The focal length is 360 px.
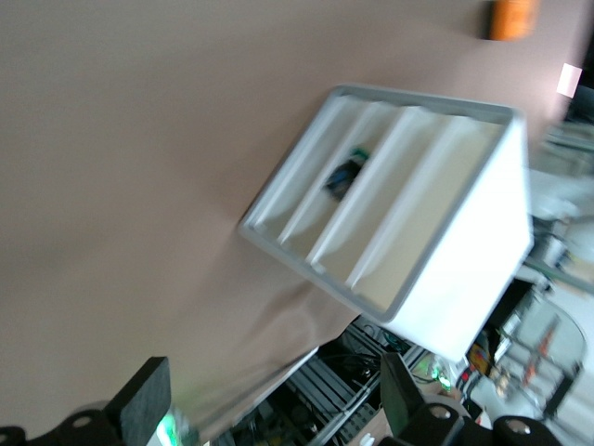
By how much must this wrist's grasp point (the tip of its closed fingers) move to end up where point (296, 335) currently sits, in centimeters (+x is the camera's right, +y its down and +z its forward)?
(0.3, 17.9, 63.2)

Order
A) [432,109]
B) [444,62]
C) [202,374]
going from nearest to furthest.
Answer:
[432,109] < [202,374] < [444,62]

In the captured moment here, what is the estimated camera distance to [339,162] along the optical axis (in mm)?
522

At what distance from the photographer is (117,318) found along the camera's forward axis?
492 mm

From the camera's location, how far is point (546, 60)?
3.566ft

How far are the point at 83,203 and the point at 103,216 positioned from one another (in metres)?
0.027

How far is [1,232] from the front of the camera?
368mm

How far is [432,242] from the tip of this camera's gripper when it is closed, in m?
0.278

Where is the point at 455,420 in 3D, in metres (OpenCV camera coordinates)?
(0.044, 0.054, 0.100)

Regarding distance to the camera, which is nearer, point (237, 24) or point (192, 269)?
point (237, 24)

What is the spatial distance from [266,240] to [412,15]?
0.477 metres

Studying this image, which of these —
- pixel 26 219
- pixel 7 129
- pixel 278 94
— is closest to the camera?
pixel 7 129

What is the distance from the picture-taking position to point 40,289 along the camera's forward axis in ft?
1.358

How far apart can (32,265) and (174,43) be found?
0.969 feet

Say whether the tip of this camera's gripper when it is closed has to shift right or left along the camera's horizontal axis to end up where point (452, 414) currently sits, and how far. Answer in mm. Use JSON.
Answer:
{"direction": "right", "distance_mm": 54}

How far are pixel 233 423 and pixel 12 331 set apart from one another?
19.48 inches

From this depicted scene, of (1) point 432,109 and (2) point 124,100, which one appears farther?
(1) point 432,109

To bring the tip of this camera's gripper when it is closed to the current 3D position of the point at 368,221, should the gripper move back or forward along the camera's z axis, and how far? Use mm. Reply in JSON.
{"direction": "forward", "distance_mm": 295}

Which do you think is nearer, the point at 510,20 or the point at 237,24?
the point at 237,24

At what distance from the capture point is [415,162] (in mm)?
453

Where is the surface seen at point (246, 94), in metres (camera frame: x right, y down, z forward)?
(-0.072, -0.180, 0.486)

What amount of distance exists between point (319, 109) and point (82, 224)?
373 millimetres

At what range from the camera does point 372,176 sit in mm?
475

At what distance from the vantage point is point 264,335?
72.3cm

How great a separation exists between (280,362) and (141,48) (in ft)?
2.160

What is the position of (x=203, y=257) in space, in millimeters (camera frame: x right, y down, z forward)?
(-146, 47, 547)

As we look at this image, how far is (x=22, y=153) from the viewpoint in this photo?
35.4 cm
